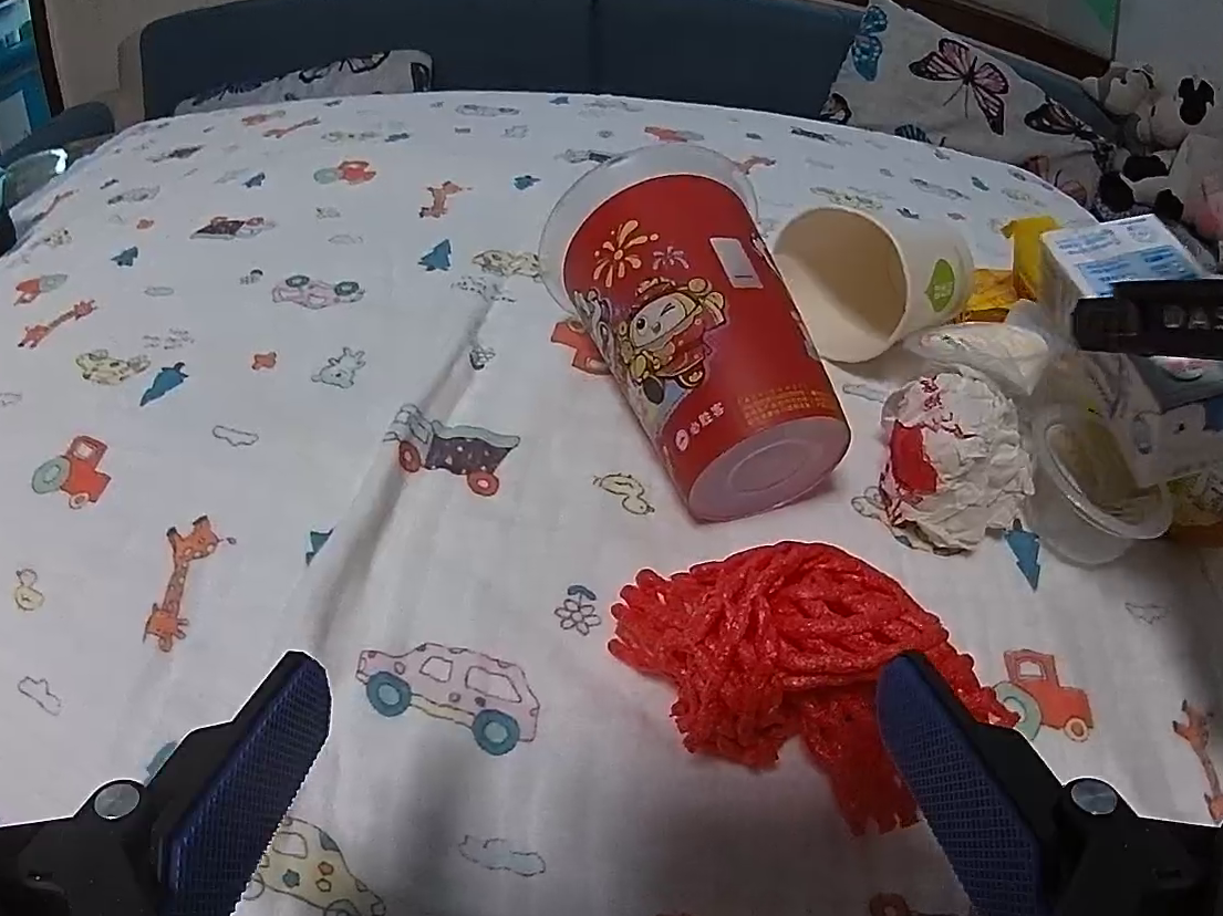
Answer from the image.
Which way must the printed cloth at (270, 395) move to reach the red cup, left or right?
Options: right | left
right
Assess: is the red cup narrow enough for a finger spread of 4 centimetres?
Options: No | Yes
No
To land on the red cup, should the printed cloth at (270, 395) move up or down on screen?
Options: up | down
up
